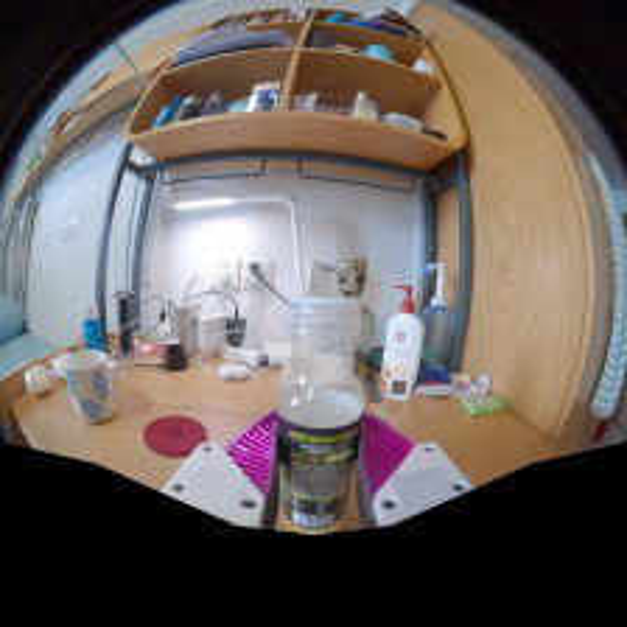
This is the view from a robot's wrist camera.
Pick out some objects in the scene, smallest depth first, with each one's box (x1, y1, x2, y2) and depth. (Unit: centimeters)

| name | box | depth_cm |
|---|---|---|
| red round coaster | [143, 414, 207, 456] | 23.8 |
| green soap packet | [462, 395, 507, 414] | 32.5 |
| white pump bottle | [381, 286, 425, 386] | 43.5 |
| black cylindrical bottle | [115, 291, 134, 355] | 44.0 |
| white power adapter | [199, 314, 227, 350] | 53.3 |
| blue bottle | [423, 263, 451, 367] | 59.0 |

